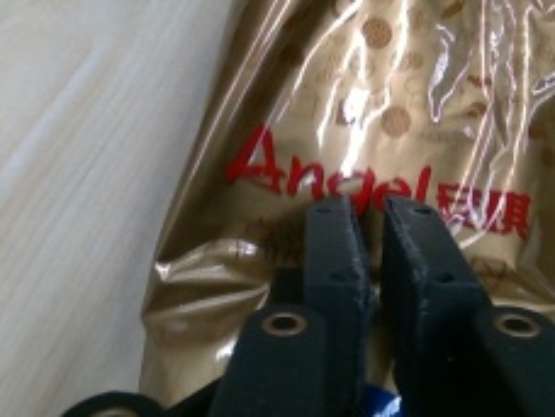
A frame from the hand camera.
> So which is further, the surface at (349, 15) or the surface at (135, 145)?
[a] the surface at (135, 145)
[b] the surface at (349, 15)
[a] the surface at (135, 145)
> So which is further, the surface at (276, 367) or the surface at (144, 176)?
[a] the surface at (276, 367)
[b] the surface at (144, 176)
[b] the surface at (144, 176)
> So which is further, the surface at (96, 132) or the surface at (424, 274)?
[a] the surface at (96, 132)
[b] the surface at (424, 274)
[a] the surface at (96, 132)
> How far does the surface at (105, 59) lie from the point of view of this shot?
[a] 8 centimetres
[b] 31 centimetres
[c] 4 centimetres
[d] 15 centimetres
[d] 15 centimetres
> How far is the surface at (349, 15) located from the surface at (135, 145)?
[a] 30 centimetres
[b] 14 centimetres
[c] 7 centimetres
[c] 7 centimetres
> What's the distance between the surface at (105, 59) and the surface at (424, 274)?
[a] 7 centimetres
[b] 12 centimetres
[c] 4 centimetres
[b] 12 centimetres
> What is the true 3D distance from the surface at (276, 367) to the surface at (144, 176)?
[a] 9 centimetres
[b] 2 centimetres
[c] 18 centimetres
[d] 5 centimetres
[a] 9 centimetres
